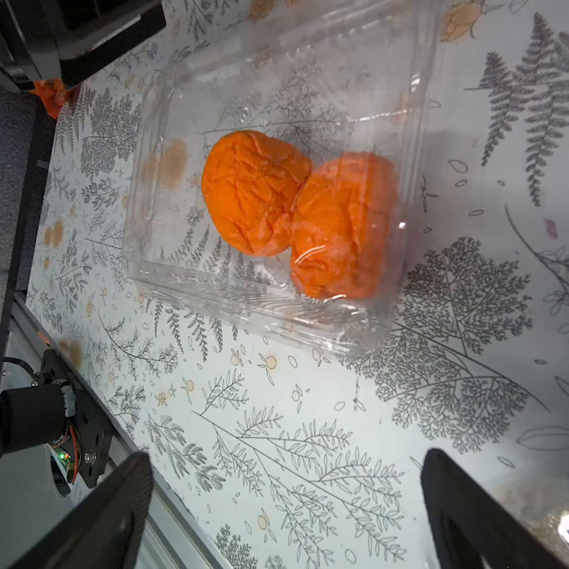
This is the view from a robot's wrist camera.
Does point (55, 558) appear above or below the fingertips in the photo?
Below.
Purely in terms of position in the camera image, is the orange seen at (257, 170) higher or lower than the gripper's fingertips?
Higher.
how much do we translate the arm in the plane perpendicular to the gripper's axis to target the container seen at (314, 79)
Right 1.9 centimeters; up 10.7 centimeters.
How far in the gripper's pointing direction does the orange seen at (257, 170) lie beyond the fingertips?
10.3 centimeters.
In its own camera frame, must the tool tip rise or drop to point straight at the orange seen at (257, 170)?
Up.
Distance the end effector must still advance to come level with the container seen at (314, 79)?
17.8 centimeters.
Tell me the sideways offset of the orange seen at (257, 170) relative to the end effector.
Left 1.4 centimeters.
